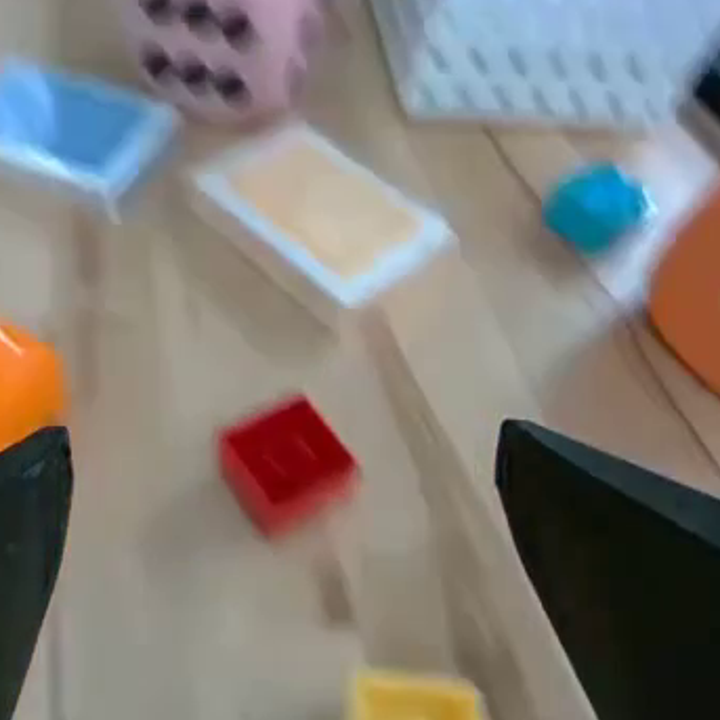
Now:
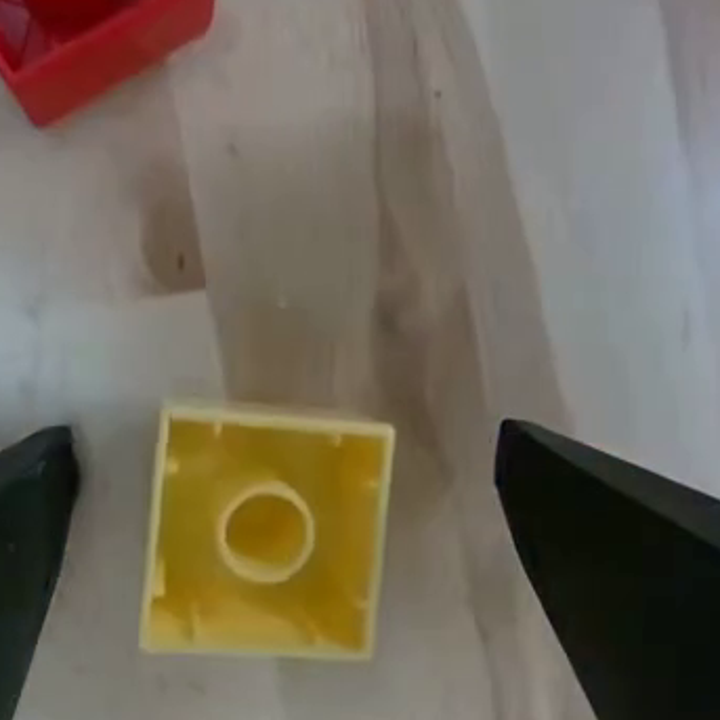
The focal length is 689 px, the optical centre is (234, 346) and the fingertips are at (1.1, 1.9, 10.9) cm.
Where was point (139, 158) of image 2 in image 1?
[315, 558]
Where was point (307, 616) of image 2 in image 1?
out of view
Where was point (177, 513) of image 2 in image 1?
out of view
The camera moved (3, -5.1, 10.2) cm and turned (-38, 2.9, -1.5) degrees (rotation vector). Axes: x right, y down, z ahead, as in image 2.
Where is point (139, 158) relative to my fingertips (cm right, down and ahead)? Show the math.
Match in image 1: (315, 558)
Lens distortion: small
With the camera's turn undone = (315, 558) rotated by (38, -2.9, 1.5) degrees = (281, 85)
Parallax in x = 281 - 139 = 142 px
Pixels from centre = 281 - 234 = 47 px
Depth = (focal length * move right - pixels from centre * move ahead) / parallax = (689 * 3 - 47 * 10.2) / 142 = (2067 - 479.4) / 142 = 1587.6 / 142 = 11.2 cm
Right of the camera = (x - centre x) * depth / focal length = (139 - 234) * 11.2 / 689 = -1.5 cm
Down from the camera = (y - centre y) * depth / focal length = (158 - 346) * 11.2 / 689 = -3.1 cm
Offset = (right, down, depth) - fingertips = (-1.5, -3.1, 11.2) - (1.1, 1.9, 10.9) = (-2.6, -5.0, 0.3) cm
Between the fingers? no
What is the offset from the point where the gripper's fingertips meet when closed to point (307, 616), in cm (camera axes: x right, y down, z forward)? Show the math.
Match in image 1: out of view, so can't triangulate
Depth: about 9.7 cm
Right of the camera = (x - centre x) * depth / focal length = (307 - 234) * 9.7 / 689 = 1.0 cm
Down from the camera = (y - centre y) * depth / focal length = (616 - 346) * 9.7 / 689 = 3.8 cm
Offset = (right, down, depth) - fingertips = (1.0, 3.8, 9.7) - (1.1, 1.9, 10.9) = (-0.1, 1.9, -1.2) cm
Between the fingers? maybe
